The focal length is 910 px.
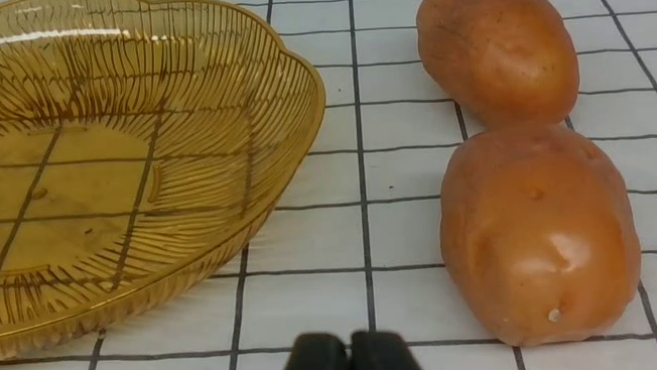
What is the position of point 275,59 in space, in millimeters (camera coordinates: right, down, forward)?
(-25, -58, 422)

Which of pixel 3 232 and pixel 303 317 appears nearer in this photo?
pixel 303 317

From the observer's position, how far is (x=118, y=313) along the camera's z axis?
31.1 centimetres

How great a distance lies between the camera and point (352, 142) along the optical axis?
42.4cm

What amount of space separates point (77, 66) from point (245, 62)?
8.8 centimetres

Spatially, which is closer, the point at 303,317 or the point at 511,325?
the point at 511,325

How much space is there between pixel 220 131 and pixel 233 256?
108 mm

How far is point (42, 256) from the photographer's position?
36.7cm

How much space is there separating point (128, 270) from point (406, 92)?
17.5 centimetres

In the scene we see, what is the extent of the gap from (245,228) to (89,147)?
0.452 feet

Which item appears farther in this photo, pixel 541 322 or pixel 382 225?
pixel 382 225

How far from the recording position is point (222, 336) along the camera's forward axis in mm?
328

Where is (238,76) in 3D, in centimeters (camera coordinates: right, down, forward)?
(-4.4, -5.3, 43.9)

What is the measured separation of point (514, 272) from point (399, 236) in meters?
0.09

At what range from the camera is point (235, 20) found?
17.36 inches

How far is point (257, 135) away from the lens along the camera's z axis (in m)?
0.41

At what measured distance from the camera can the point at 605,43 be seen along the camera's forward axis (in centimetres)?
48.7

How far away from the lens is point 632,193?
0.38 meters

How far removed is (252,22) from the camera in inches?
17.18

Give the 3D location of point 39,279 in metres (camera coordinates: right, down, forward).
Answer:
(-0.112, 0.037, 0.357)

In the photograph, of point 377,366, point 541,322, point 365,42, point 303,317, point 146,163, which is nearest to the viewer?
point 377,366

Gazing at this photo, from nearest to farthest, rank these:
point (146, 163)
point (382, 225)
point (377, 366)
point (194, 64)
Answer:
point (377, 366) → point (382, 225) → point (146, 163) → point (194, 64)

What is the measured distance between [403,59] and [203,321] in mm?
208
